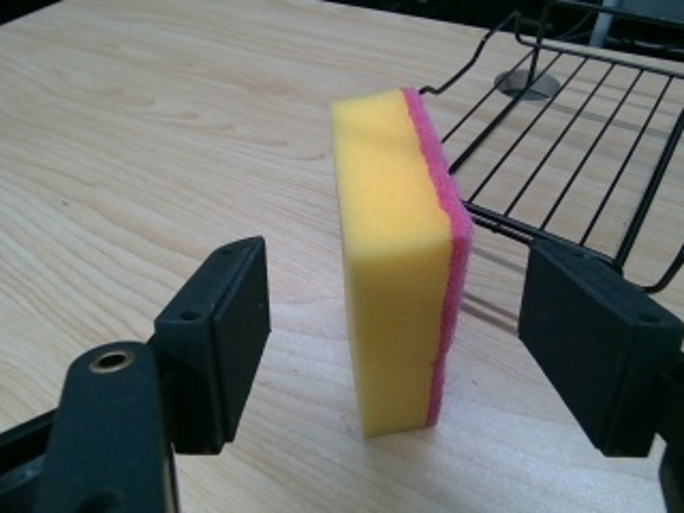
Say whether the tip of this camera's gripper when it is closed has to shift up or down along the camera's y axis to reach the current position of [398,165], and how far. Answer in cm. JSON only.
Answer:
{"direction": "up", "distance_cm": 3.0}

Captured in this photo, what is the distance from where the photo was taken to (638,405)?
72 mm

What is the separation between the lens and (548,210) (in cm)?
26.3

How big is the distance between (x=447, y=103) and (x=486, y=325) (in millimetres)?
198

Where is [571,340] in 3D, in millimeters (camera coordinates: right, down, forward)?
(42, 16, 84)

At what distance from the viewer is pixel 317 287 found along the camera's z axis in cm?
23.7

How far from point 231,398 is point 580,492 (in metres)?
0.15

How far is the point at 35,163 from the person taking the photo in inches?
13.27

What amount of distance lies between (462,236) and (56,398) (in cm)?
19.7

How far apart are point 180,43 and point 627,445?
19.45 inches

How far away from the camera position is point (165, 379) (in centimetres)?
6.8

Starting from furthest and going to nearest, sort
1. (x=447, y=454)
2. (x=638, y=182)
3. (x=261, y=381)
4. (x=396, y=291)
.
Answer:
1. (x=638, y=182)
2. (x=261, y=381)
3. (x=447, y=454)
4. (x=396, y=291)

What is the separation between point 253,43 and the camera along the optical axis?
17.44 inches

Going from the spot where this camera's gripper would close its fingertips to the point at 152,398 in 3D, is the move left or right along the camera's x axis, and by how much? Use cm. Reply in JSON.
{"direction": "left", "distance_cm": 3.7}

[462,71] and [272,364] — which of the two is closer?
[272,364]

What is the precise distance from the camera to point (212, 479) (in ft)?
0.59

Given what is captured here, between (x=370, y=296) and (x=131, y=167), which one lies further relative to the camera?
(x=131, y=167)

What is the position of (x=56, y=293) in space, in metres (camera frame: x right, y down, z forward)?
(-0.151, 0.020, 0.250)

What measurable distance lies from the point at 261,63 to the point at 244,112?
83mm

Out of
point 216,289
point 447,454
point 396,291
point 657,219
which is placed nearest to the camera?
point 216,289

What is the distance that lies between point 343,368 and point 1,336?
0.564ft

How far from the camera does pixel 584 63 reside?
371mm

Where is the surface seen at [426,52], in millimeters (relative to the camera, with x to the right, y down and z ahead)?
(74, -179, 403)

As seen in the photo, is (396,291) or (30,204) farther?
(30,204)

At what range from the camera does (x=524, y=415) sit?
18.4 cm

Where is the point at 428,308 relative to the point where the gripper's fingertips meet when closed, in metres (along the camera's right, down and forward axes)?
(0.010, 0.007, 0.010)

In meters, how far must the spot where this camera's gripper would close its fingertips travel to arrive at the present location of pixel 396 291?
0.004
